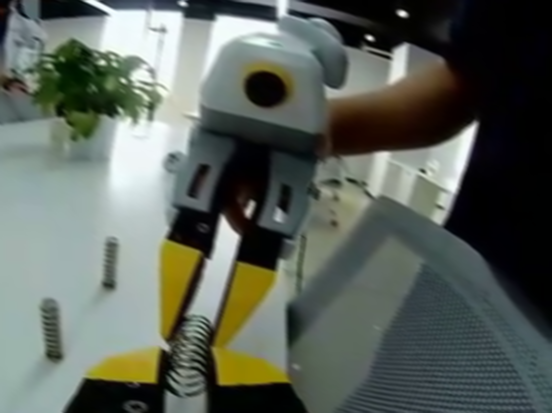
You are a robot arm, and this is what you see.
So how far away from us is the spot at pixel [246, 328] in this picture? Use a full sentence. The distance between the lens and the spot at pixel [246, 328] is 31.3 cm.
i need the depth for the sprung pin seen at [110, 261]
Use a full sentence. The sprung pin seen at [110, 261] appears at a camera distance of 29.6 cm.
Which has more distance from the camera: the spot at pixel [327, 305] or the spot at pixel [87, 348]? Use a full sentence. Of the spot at pixel [87, 348] and the spot at pixel [327, 305], the more remote from the camera is the spot at pixel [327, 305].
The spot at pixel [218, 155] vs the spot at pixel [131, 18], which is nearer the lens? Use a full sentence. Of the spot at pixel [131, 18] and the spot at pixel [218, 155], the one nearer the lens is the spot at pixel [218, 155].
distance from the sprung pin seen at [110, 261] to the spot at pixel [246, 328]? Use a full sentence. The vector from the sprung pin seen at [110, 261] to the spot at pixel [246, 328] has a length of 15.8 cm.
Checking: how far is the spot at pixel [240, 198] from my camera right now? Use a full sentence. The spot at pixel [240, 198] appears at a camera distance of 20.4 cm.
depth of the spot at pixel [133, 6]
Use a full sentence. Seen from the camera, the spot at pixel [133, 6] lies at a depth of 453.7 cm.
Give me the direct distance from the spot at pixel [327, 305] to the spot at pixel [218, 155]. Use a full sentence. The distance from the spot at pixel [327, 305] to the spot at pixel [218, 155] is 23.3 cm.
